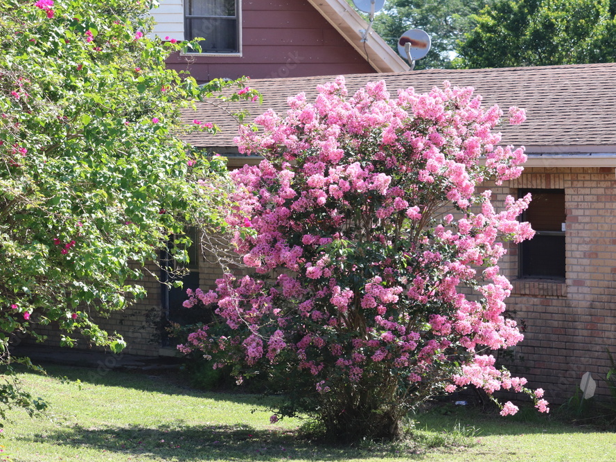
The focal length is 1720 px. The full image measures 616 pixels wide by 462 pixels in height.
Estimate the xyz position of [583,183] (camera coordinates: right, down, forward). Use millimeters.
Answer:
(3306, -566, 20727)

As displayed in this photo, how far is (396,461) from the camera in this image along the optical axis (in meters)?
15.1

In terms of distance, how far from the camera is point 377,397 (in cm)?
1647

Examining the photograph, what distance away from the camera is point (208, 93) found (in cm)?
1465

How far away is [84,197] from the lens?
11504 mm

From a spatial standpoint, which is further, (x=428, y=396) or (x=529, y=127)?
(x=529, y=127)

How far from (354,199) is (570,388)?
6.25 meters

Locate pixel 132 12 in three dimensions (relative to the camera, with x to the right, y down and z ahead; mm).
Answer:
(-2448, -3058, 24072)

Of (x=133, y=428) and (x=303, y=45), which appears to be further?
(x=303, y=45)

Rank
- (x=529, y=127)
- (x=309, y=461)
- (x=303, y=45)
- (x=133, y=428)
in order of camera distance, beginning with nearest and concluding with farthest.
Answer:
(x=309, y=461) < (x=133, y=428) < (x=529, y=127) < (x=303, y=45)

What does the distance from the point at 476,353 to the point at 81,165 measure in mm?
6683

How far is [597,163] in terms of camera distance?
64.8 feet

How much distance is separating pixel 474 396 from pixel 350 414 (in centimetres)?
504

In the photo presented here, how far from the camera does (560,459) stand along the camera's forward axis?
50.6 feet

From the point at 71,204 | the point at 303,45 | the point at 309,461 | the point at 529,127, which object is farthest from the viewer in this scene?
the point at 303,45

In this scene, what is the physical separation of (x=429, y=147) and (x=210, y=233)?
841 cm

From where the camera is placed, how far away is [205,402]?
2161 cm

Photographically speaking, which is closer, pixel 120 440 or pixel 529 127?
pixel 120 440

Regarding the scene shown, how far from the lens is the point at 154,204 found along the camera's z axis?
12731 millimetres

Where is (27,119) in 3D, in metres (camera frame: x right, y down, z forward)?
(-1.91, -0.76, 11.72)

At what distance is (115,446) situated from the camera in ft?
52.9

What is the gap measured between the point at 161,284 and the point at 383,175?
1316cm

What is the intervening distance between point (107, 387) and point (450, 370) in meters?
8.52
